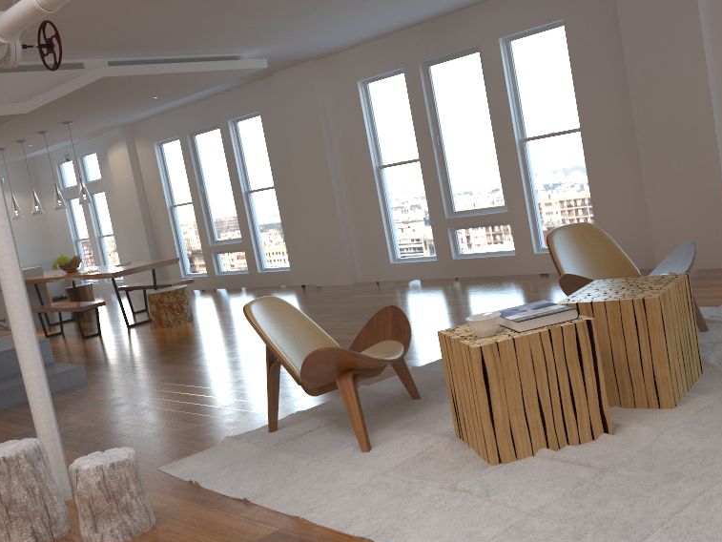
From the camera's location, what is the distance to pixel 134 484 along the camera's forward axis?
354cm

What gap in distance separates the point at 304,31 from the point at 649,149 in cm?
334

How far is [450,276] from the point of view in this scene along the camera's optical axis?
9229 mm

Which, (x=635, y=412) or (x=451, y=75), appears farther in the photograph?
(x=451, y=75)

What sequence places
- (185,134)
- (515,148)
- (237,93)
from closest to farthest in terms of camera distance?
(515,148) → (237,93) → (185,134)

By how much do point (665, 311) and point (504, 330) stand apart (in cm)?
77

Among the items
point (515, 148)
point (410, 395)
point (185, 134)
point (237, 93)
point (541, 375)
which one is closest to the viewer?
point (541, 375)

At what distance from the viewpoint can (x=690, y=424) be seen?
11.5ft

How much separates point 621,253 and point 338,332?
278 centimetres

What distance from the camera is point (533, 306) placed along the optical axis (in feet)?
12.4

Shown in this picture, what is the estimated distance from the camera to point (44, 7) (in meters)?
3.59

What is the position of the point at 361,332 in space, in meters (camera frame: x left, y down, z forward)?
(0.00, 0.34, 4.75)

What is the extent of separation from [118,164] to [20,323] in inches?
404

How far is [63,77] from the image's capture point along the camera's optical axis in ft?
24.1

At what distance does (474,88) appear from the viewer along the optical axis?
8.54 m

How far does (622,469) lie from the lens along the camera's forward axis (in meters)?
3.17

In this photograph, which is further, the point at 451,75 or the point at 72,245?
the point at 72,245

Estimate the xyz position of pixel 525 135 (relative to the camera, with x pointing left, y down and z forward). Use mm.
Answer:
(-1615, -1338, 8254)

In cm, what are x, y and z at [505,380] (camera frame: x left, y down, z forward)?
(-60, 45, 346)

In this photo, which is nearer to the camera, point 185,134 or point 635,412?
point 635,412

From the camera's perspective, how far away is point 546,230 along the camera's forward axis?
8.27m

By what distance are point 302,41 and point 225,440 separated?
5.11m

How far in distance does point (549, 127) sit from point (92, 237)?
992 cm
